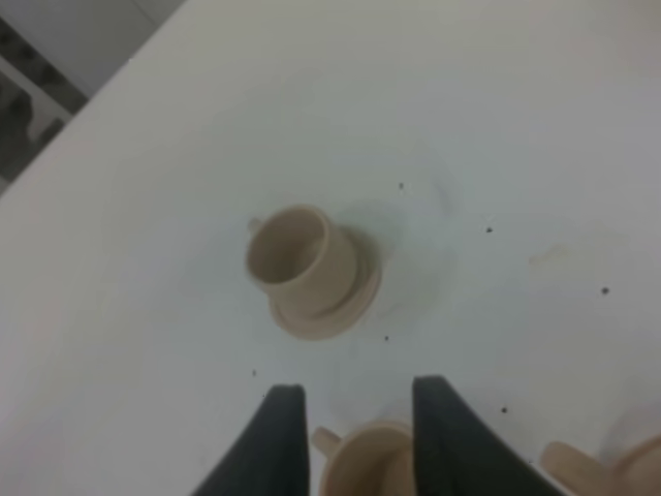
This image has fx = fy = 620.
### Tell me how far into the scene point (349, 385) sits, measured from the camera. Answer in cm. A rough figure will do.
33 centimeters.

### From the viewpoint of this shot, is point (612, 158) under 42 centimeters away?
Yes.

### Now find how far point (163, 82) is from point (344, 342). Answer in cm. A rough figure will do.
41 centimeters.

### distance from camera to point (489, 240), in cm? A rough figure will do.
34 centimeters.

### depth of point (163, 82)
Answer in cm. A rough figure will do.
64 centimeters.

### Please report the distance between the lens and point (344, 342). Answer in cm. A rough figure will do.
35 centimeters.

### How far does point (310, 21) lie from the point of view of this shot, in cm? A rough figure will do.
57 centimeters.

